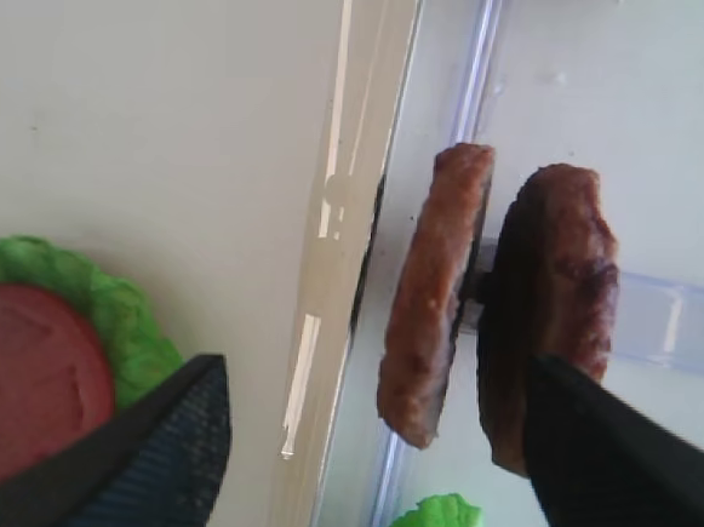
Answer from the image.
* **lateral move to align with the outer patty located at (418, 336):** Right 1.0 centimetres
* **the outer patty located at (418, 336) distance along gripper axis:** 1.7 centimetres
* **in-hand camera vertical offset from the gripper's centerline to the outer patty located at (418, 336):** Up 0.4 centimetres
